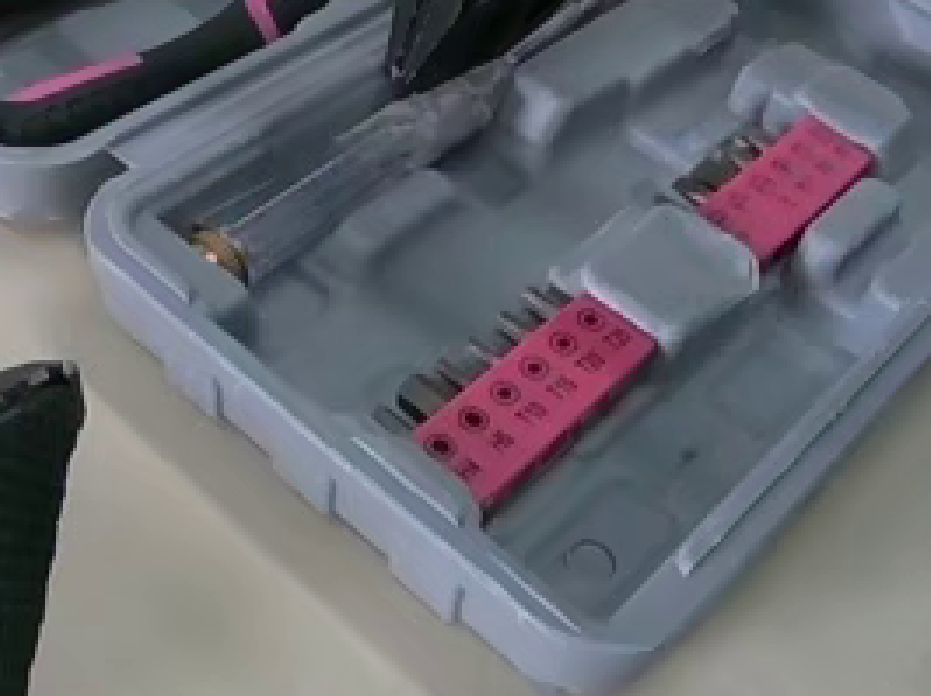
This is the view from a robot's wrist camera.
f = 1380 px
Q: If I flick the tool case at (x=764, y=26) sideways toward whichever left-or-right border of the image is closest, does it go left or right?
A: right
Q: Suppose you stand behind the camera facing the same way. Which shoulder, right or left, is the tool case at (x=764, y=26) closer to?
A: right
